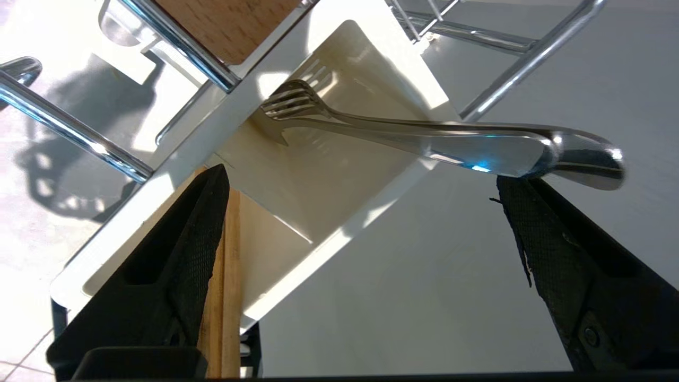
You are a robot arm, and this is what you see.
(1) the camera and the silver fork-tined utensil seen at column 434, row 140 more than 20cm apart? Yes or no?
Solution: No.
(2) Say the depth of the wooden strip seen at column 228, row 26.
Solution: 10.5cm.
(3) How far does the wooden strip seen at column 228, row 26 sit from the silver fork-tined utensil seen at column 434, row 140?
Solution: 8.2cm.
